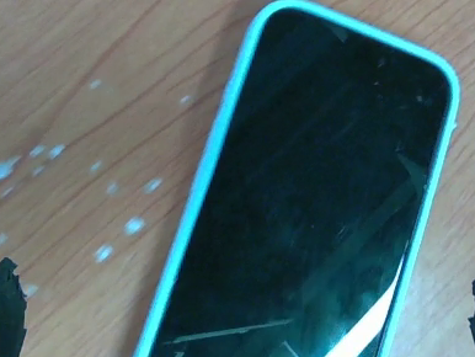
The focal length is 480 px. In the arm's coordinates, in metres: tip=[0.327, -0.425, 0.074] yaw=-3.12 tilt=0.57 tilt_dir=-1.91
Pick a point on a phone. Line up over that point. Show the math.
Phone: at (282, 288)
Where the gripper would land: (209, 247)
Gap right in the picture ≈ 0.023 m
Gap up in the picture ≈ -0.013 m
Picture right, in the arm's axes = (cos(yaw), sin(yaw)) = (cos(-3.12), sin(-3.12)) = (-1.000, -0.022)
Picture up, in the arm's axes = (-sin(yaw), cos(yaw)) = (0.022, -1.000)
Move = gap right × picture right + gap up × picture up = 0.023 × (-1.000, -0.022) + (-0.013) × (0.022, -1.000) = (-0.023, 0.012) m
Target = tip + move = (0.327, -0.425) + (-0.023, 0.012) = (0.304, -0.413) m
Length of the move = √((-0.023)² + 0.012²) = 0.026 m
Lined up to begin with (within 0.02 m)? 0.026 ≥ 0.02, so no
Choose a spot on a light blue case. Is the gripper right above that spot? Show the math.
Light blue case: at (390, 41)
Where the gripper would land: (209, 247)
Gap right in the picture ≈ 0.059 m
Gap up in the picture ≈ 0.066 m
Picture right, in the arm's axes = (cos(yaw), sin(yaw)) = (cos(-3.12), sin(-3.12)) = (-1.000, -0.022)
Picture up, in the arm's axes = (-sin(yaw), cos(yaw)) = (0.022, -1.000)
Move = gap right × picture right + gap up × picture up = 0.059 × (-1.000, -0.022) + 0.066 × (0.022, -1.000) = (-0.058, -0.067) m
Target = tip + move = (0.327, -0.425) + (-0.058, -0.067) = (0.269, -0.492) m
Length of the move = √((-0.058)² + (-0.067)²) = 0.089 m
Lined up (within 0.02 m)? 0.089 ≥ 0.02, so no
